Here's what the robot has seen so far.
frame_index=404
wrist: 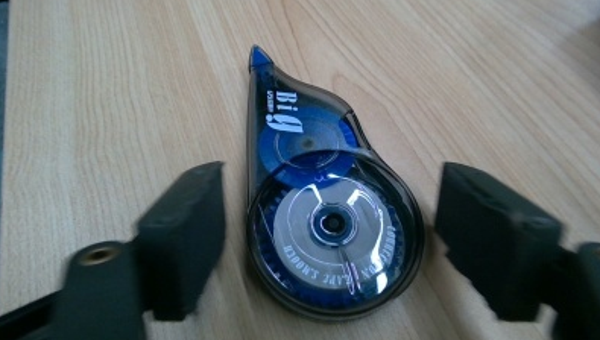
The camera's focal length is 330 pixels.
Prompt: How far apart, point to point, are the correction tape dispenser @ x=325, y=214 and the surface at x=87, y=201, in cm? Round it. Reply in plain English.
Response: Measured in 3D, the distance from the correction tape dispenser @ x=325, y=214 to the surface at x=87, y=201 is 8cm.

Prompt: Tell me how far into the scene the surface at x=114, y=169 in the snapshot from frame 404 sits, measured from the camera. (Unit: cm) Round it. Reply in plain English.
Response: The range from the camera to the surface at x=114, y=169 in the snapshot from frame 404 is 12cm.

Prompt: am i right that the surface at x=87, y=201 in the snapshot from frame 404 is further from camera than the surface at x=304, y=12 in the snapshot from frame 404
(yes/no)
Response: no

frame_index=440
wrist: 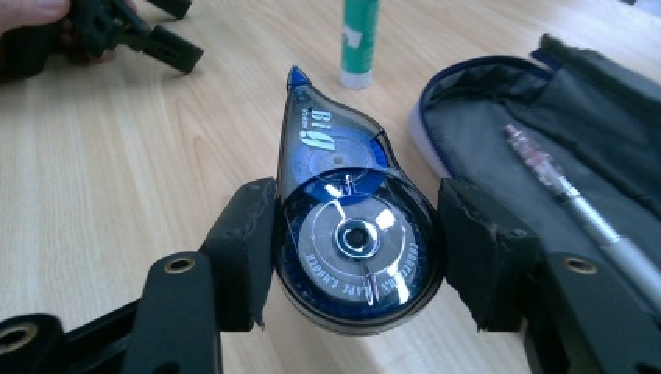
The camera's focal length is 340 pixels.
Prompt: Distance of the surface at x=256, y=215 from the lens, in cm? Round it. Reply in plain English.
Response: The surface at x=256, y=215 lies at roughly 8cm from the camera.

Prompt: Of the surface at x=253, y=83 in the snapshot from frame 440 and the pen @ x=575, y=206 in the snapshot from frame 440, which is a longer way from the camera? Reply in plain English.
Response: Of the surface at x=253, y=83 in the snapshot from frame 440 and the pen @ x=575, y=206 in the snapshot from frame 440, the one farther from the camera is the surface at x=253, y=83 in the snapshot from frame 440.

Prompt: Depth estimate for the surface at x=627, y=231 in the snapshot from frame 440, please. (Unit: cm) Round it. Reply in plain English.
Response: The surface at x=627, y=231 in the snapshot from frame 440 is at a depth of 19cm.

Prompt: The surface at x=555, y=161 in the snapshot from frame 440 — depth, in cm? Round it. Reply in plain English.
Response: Along the camera's viewing axis, the surface at x=555, y=161 in the snapshot from frame 440 is 22cm out.

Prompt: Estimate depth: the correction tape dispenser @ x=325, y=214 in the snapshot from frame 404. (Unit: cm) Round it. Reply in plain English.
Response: The distance from the camera to the correction tape dispenser @ x=325, y=214 in the snapshot from frame 404 is 9cm.

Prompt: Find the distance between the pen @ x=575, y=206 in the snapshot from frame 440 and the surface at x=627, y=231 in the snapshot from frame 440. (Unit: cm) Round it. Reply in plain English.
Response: The actual distance between the pen @ x=575, y=206 in the snapshot from frame 440 and the surface at x=627, y=231 in the snapshot from frame 440 is close to 3cm.

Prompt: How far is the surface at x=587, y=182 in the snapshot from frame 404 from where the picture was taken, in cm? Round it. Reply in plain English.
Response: The z-distance from the camera to the surface at x=587, y=182 in the snapshot from frame 404 is 11cm.

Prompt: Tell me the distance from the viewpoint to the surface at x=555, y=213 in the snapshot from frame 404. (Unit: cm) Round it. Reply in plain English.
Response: The distance from the camera to the surface at x=555, y=213 in the snapshot from frame 404 comes out to 11cm.

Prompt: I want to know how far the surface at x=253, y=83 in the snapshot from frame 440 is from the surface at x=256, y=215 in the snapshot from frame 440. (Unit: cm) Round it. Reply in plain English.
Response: The surface at x=256, y=215 in the snapshot from frame 440 lies at a distance from the surface at x=253, y=83 in the snapshot from frame 440 of about 22cm.

